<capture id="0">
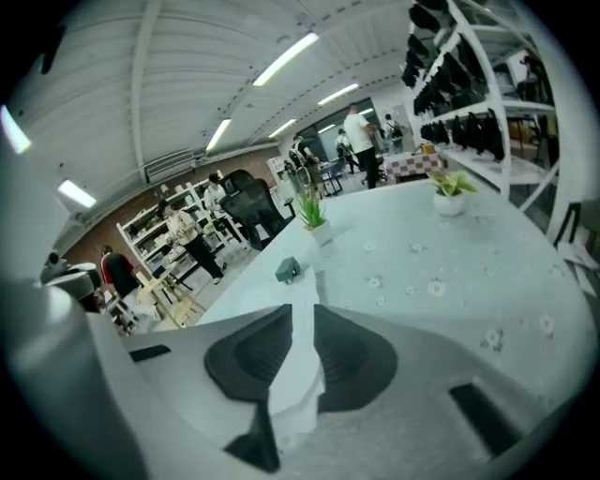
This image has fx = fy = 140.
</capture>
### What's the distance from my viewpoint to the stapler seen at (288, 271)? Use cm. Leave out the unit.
22.2

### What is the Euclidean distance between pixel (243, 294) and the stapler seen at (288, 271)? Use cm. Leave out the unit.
13.7

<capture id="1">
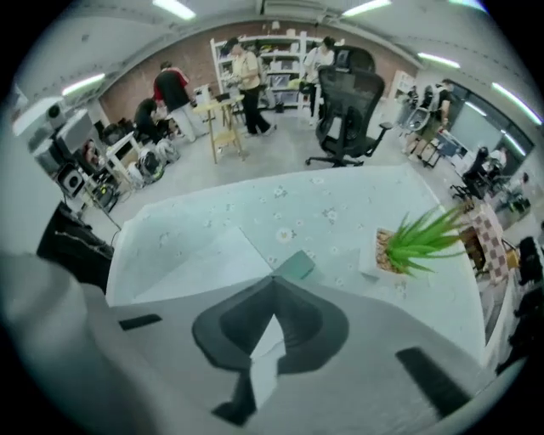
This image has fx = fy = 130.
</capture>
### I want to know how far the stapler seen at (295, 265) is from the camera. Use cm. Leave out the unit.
12.5

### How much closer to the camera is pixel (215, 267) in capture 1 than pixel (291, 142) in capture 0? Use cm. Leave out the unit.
508.9

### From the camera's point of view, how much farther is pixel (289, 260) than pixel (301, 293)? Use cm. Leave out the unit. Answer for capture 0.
4.1

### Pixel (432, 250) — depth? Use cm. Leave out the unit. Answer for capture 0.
16.8

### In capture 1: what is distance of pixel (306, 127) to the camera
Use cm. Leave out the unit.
217.7

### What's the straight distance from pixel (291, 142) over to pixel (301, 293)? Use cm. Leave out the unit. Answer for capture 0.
642.7

